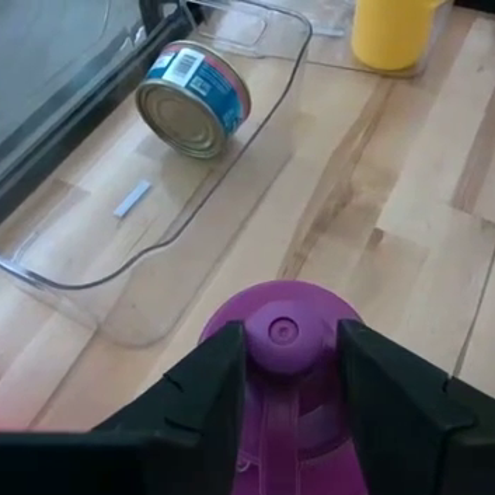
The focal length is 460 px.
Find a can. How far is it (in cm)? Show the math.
Pixel: (194, 98)
Edge pixels: (152, 68), (235, 130)
Size in pixels = √((235 - 152)² + (130 - 68)²) = 104 px
Actual size ≈ 7.6 cm
Distance = focal length · actual size / size in pixels = 460 · 7.6 / 104 = 33.6 cm
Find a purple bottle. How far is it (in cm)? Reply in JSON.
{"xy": [296, 467], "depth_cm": 9.8}
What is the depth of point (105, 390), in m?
0.293
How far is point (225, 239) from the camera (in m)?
0.349
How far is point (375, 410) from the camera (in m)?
0.083
